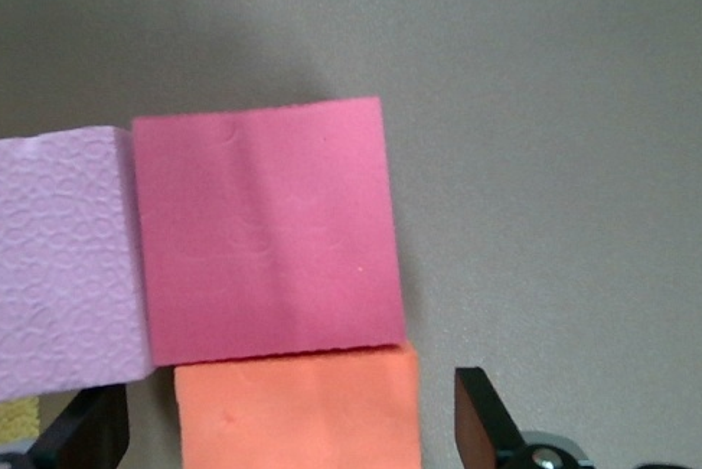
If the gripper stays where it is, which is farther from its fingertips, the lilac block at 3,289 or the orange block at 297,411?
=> The lilac block.
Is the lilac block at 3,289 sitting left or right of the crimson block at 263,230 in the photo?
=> Left.
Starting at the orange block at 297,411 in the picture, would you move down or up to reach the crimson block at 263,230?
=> Up.
